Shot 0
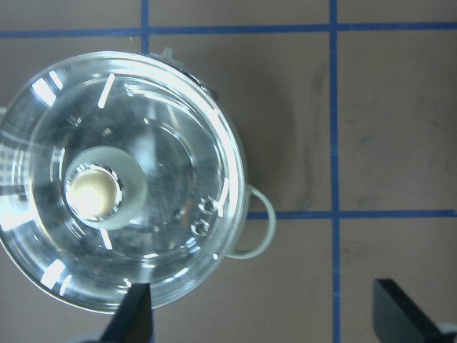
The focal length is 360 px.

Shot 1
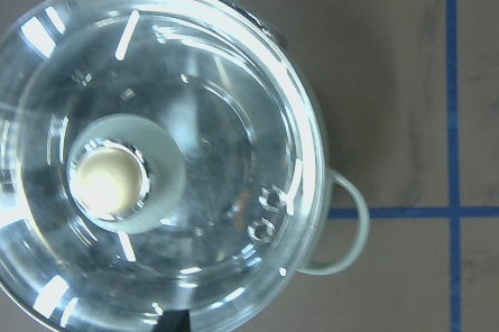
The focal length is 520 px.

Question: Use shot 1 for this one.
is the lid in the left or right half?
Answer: left

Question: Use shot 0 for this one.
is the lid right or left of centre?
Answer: left

